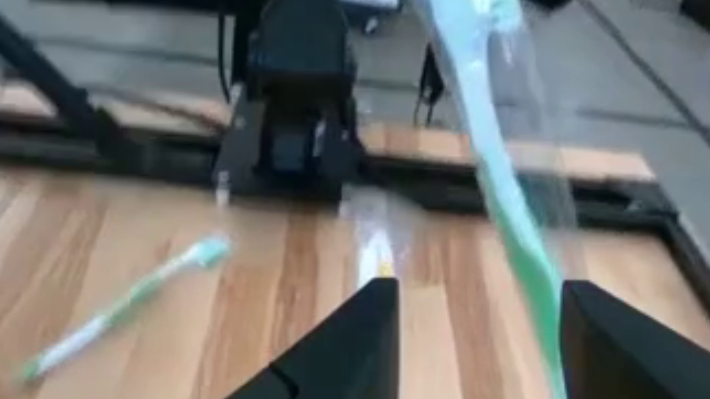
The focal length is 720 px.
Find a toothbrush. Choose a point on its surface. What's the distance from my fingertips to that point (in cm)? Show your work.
Where the fingertips would meet: pixel (482, 308), depth ≈ 10.9 cm
Toothbrush: pixel (208, 250), depth ≈ 55.7 cm
Ahead = object depth - fingertip depth = 55.7 - 10.9 = 44.8 cm
Right of the fingertips ≈ -17.0 cm
Down from the fingertips ≈ 3.1 cm
Straight-line distance = sqrt(ahead^2 + right^2 + down^2) = sqrt(44.8^2 + (-17.0)^2 + 3.1^2) = 48.0 cm
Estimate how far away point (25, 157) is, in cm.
61.2
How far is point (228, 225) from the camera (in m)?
0.599
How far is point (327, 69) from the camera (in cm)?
58.5
